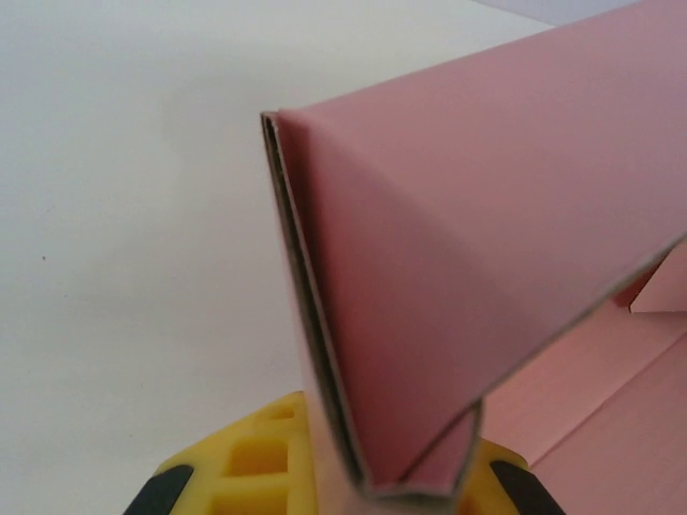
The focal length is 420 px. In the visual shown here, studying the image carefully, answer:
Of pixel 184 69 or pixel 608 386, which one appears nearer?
pixel 608 386

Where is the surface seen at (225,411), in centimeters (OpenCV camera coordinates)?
(-6.0, 8.2, 22.2)

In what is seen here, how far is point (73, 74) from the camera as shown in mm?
266

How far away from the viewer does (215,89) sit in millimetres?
300

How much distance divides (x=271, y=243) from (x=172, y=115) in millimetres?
110

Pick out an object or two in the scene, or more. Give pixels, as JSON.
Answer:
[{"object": "paper box", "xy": [483, 247]}]

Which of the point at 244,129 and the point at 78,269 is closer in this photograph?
the point at 78,269

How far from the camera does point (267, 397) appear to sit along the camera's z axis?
0.762 ft

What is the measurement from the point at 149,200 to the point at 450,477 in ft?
0.793

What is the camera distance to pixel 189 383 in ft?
0.726

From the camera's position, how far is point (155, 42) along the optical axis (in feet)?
0.976

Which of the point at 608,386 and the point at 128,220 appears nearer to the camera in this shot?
the point at 608,386

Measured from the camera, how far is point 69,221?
0.232 meters

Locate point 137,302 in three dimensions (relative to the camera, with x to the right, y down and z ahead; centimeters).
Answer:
(-11.0, 2.4, 22.8)

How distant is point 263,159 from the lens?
0.956ft

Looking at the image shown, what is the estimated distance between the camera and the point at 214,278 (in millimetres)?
248

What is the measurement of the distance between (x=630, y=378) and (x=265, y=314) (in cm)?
18.9

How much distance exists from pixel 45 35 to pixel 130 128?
0.274ft
